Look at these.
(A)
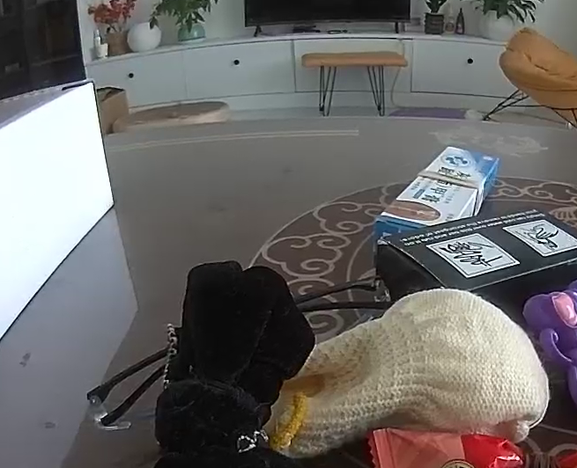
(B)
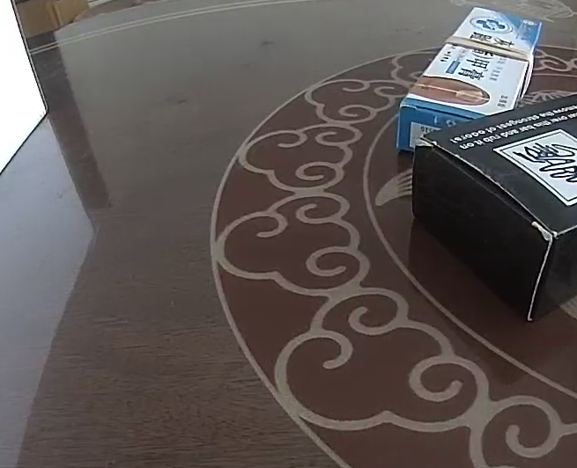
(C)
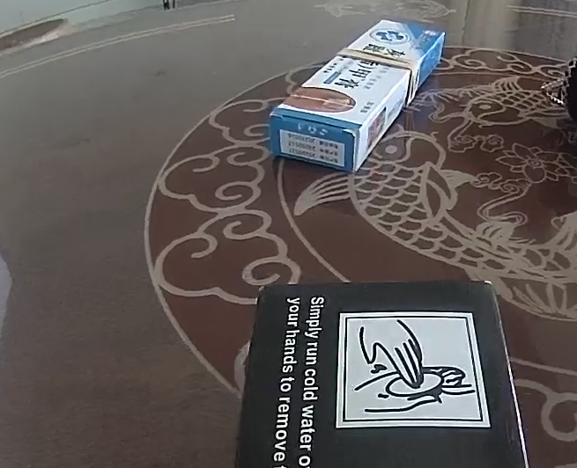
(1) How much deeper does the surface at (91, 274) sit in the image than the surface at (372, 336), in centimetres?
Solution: Approx. 8.0 cm
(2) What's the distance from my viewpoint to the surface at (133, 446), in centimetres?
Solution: Approx. 13.7 cm
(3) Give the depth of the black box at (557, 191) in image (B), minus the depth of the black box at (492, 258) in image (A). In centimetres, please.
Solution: -9.3 cm
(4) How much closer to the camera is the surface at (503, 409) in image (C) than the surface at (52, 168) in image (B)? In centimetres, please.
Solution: 15.6 cm
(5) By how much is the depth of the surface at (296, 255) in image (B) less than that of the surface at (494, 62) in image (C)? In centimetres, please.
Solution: 16.5 cm
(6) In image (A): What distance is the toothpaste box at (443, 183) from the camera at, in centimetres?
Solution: Approx. 33.7 cm
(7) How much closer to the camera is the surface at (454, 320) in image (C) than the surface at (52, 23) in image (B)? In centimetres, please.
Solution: 224.7 cm
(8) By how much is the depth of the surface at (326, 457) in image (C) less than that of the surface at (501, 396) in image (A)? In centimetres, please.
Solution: 5.4 cm
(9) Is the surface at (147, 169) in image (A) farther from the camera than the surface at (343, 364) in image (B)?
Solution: Yes
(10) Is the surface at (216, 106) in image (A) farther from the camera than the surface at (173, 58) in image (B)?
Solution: Yes
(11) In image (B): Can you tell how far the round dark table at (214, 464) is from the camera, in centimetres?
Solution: Approx. 12.1 cm
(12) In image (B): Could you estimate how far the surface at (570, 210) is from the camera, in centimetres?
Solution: Approx. 12.8 cm
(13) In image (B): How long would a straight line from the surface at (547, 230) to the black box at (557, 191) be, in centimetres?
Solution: Approx. 1.7 cm
